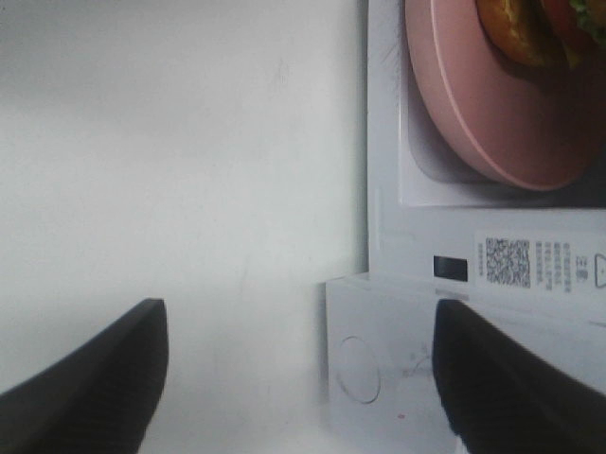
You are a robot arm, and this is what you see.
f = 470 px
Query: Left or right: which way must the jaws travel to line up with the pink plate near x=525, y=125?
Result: For the pink plate near x=525, y=125, it's right.
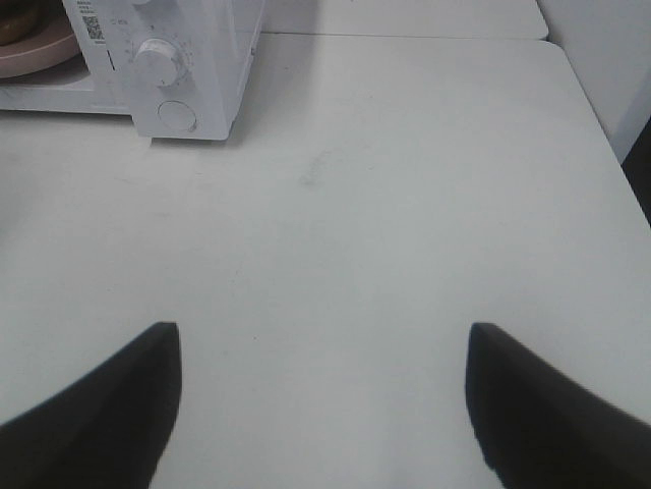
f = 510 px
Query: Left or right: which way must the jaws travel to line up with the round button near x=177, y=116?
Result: For the round button near x=177, y=116, it's left.
